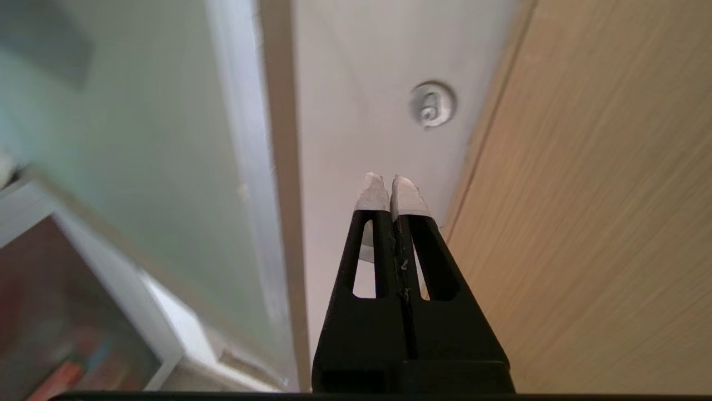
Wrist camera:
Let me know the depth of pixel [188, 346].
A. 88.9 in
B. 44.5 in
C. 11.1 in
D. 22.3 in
B
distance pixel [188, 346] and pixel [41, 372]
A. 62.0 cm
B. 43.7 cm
B
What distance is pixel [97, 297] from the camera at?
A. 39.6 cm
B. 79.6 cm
B
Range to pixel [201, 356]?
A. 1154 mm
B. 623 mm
A
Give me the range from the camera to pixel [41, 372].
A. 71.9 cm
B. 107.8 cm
A
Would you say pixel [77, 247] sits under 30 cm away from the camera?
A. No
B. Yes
A
